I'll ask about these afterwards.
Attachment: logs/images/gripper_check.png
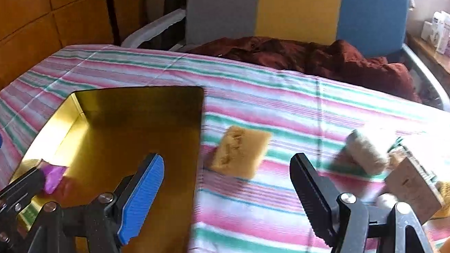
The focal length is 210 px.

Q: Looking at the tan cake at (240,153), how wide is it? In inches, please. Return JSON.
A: {"estimate_in": 2.3}
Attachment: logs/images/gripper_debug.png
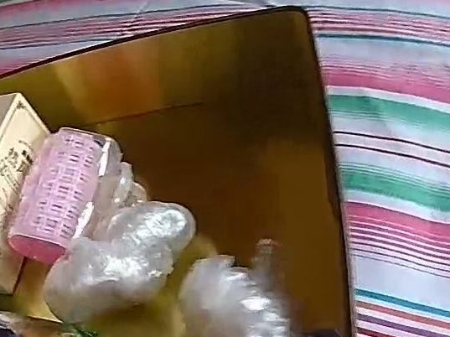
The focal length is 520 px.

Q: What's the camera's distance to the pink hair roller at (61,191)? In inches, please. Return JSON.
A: {"estimate_in": 9.5}
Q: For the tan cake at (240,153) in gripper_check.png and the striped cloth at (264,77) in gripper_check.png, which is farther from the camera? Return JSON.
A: {"estimate": "striped cloth"}
